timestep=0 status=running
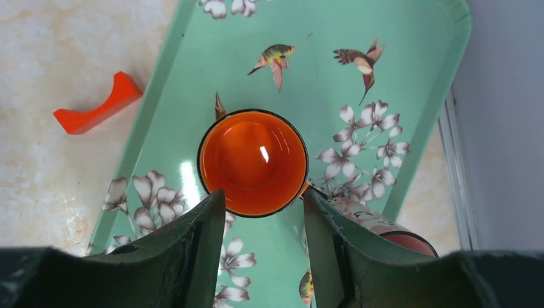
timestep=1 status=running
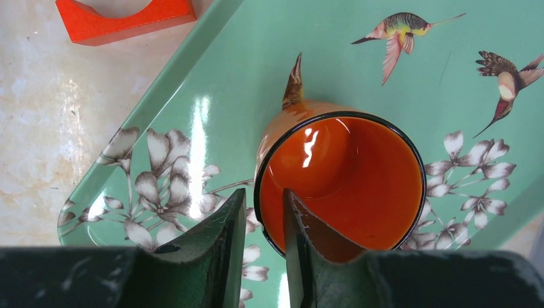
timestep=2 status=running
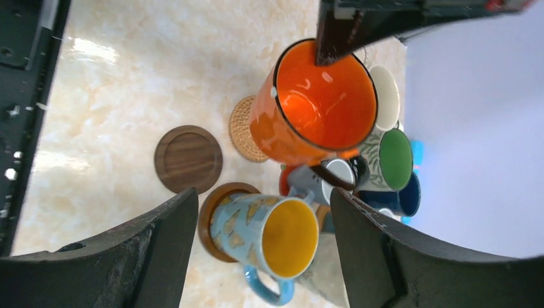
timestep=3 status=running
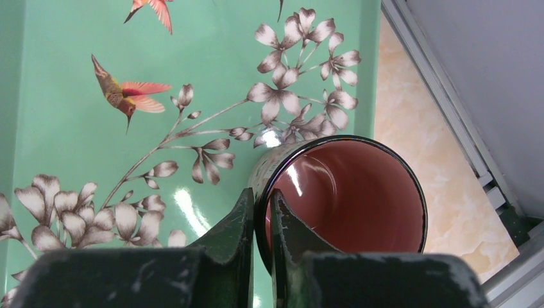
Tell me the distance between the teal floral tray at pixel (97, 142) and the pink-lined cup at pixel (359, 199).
0.213 m
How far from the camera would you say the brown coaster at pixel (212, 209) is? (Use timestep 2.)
0.361 m
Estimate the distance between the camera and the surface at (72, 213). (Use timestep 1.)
0.212 m
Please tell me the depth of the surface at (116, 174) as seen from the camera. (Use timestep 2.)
0.304 m
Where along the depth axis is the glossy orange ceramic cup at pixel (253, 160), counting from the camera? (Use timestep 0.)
0.299 m
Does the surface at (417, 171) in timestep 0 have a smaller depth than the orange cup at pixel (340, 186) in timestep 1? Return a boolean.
false
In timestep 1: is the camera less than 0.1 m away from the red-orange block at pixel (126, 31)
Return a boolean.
false
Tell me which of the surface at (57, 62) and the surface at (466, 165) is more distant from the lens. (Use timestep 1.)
the surface at (466, 165)
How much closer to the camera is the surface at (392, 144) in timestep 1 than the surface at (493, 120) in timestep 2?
0.446 m
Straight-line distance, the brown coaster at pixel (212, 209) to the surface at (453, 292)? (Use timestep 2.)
0.330 m
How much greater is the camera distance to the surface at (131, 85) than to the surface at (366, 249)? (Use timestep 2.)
0.222 m
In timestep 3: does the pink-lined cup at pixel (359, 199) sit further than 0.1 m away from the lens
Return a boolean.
true
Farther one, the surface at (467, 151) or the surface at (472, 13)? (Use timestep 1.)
the surface at (467, 151)
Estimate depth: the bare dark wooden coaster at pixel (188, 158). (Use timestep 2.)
0.351 m
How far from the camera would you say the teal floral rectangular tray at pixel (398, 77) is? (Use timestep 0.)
0.324 m
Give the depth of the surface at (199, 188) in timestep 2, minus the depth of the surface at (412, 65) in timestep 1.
0.150 m
